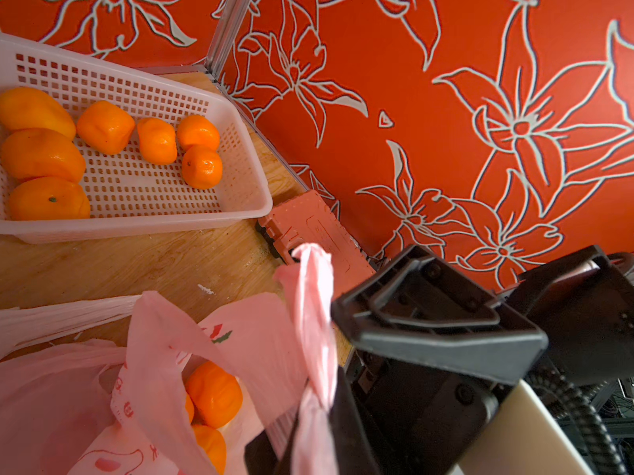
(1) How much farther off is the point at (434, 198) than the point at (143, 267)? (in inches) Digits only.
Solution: 10.8
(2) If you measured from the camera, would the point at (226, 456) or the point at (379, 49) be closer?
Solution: point at (226, 456)
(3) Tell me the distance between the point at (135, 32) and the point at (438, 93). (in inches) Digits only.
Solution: 25.5
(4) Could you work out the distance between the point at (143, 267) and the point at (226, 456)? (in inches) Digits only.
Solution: 10.8
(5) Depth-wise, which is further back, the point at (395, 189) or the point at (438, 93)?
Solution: point at (395, 189)
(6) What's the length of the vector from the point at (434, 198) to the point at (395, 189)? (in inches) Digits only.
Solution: 4.1
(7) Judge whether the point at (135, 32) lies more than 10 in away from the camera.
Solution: Yes
